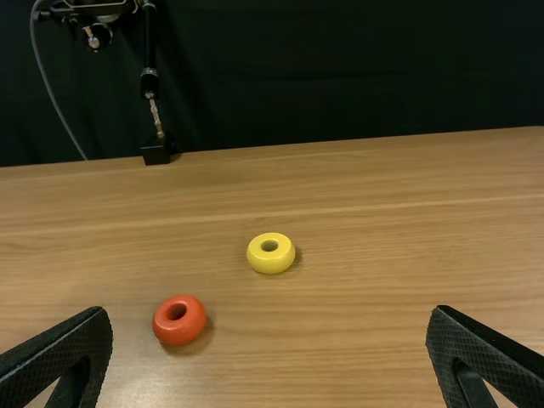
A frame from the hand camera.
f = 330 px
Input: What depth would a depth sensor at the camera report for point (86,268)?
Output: 36.4 centimeters
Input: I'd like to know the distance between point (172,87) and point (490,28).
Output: 60.3 centimeters
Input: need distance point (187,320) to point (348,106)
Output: 55.1 centimeters
